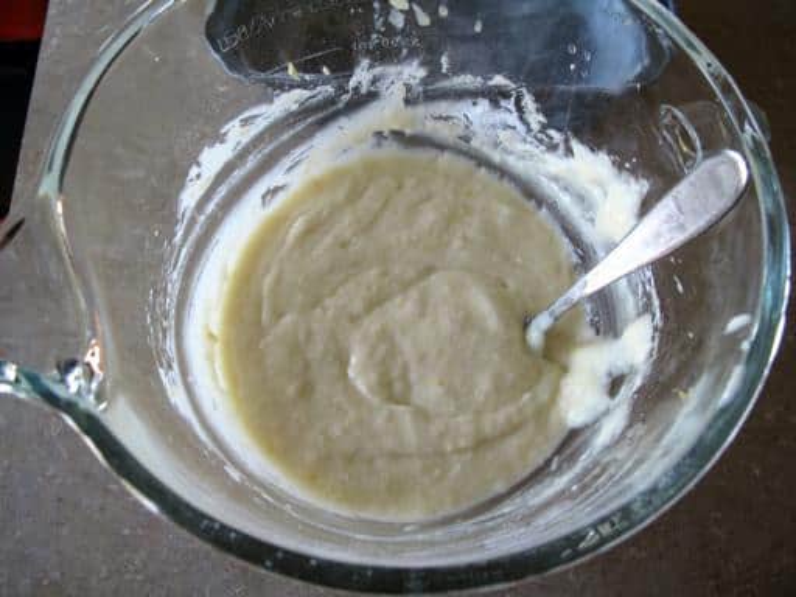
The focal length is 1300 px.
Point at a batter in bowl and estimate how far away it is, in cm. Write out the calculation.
Location: (408, 336)
Edge pixels: (224, 299), (628, 370)
Span in the image = sqrt((628 - 224)^2 + (370 - 299)^2) = 410 px
Real span: about 13.5 cm
Depth = focal length * real span / span in the image = 1300 * 13.5 / 410 = 42.8 cm
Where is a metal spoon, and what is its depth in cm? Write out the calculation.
Location: (656, 232)
Edge pixels: (526, 338), (745, 162)
Span in the image = sqrt((745 - 526)^2 + (338 - 162)^2) = 281 px
Real span: about 8.5 cm
Depth = focal length * real span / span in the image = 1300 * 8.5 / 281 = 39.3 cm
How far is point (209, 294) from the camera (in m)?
0.447
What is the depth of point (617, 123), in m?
0.434
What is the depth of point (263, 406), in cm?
41.9
